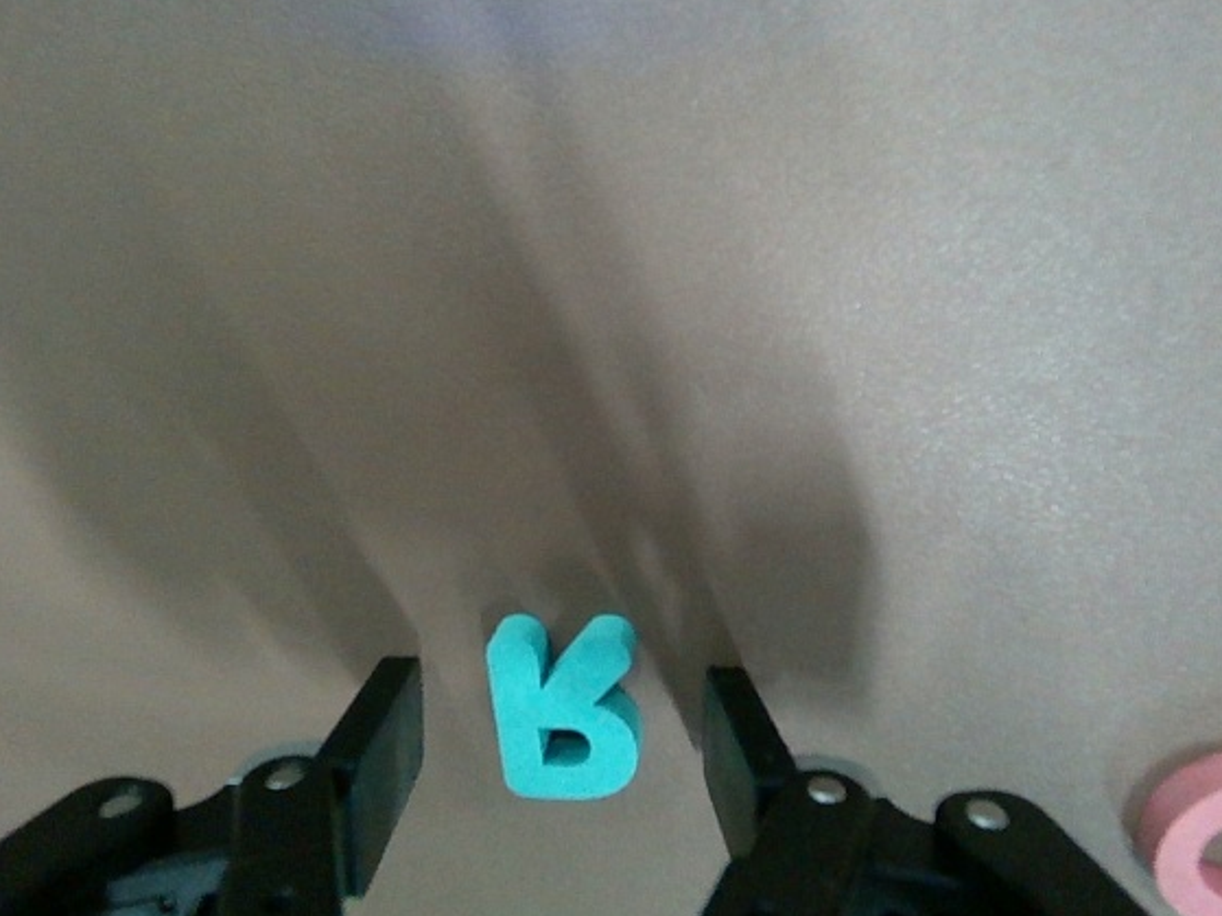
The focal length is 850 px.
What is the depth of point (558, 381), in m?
0.138
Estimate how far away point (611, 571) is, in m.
0.147
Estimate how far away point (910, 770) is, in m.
0.151
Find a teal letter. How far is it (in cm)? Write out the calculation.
Pixel: (562, 702)
Edges: (492, 710), (632, 703)
Size in the image = √((632 − 492)² + (710 − 703)²) = 140 px
Actual size ≈ 2.5 cm
Depth = focal length × actual size / size in the image = 850 × 2.5 / 140 = 15.2 cm
